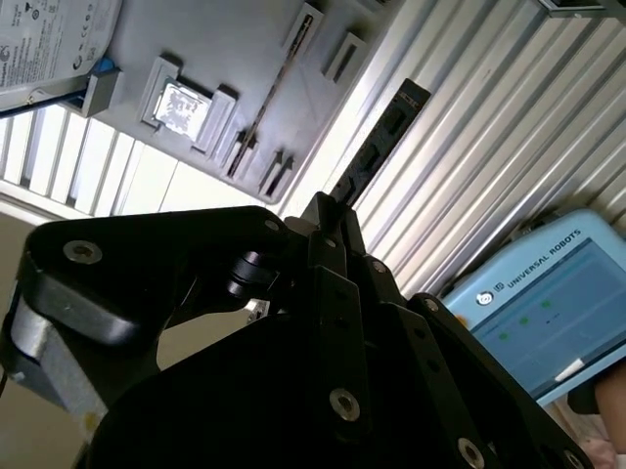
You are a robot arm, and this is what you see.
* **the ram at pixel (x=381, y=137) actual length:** 0.05 m
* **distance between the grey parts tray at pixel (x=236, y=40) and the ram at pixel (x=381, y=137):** 0.21 m
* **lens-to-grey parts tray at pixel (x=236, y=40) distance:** 0.29 m
